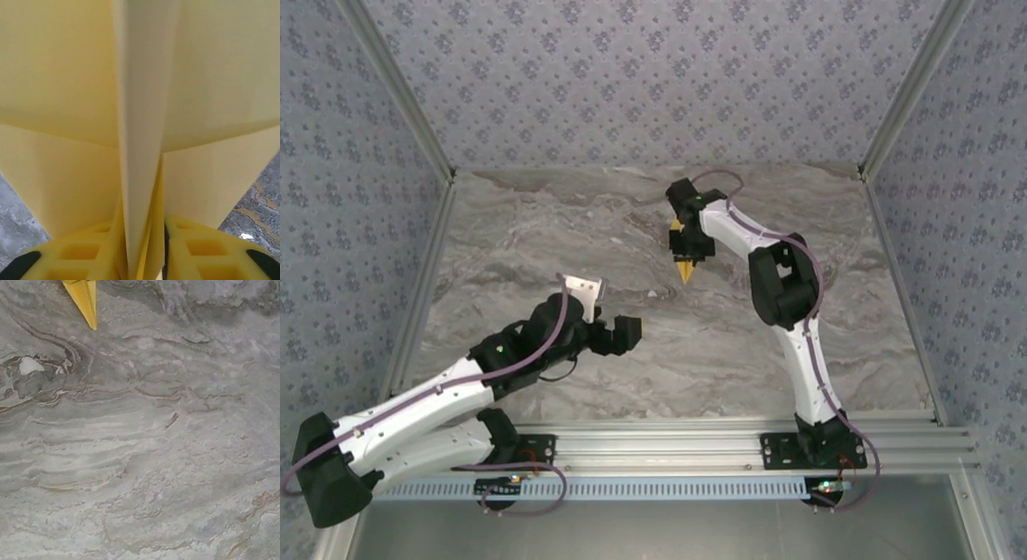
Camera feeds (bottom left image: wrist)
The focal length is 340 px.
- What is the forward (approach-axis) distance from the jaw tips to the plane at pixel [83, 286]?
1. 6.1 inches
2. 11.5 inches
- 2
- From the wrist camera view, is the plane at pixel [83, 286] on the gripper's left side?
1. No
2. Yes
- 2
